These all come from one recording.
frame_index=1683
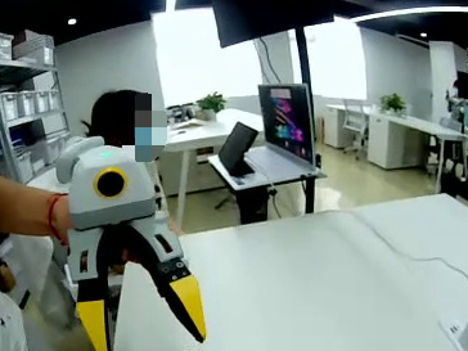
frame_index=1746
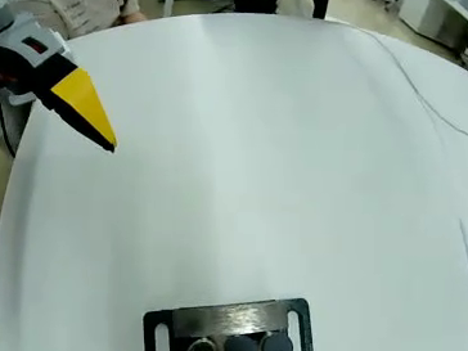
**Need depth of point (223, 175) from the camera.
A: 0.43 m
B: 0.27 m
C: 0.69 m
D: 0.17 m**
B: 0.27 m

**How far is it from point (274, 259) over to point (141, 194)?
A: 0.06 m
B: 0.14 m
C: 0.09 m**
B: 0.14 m

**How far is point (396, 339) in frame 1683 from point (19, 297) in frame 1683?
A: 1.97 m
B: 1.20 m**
A: 1.97 m

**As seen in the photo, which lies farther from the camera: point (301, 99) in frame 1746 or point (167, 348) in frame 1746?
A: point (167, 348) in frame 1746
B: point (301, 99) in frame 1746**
B: point (301, 99) in frame 1746

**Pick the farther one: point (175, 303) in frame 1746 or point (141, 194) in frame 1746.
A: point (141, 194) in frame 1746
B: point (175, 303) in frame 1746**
A: point (141, 194) in frame 1746

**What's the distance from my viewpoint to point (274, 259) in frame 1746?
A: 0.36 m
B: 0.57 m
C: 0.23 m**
C: 0.23 m

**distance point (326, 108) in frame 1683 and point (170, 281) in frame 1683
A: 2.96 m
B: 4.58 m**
B: 4.58 m

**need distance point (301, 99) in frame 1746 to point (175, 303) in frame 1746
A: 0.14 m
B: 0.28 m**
B: 0.28 m

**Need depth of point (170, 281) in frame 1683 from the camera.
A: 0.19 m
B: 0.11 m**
A: 0.19 m

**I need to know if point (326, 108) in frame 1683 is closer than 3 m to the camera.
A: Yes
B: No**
B: No

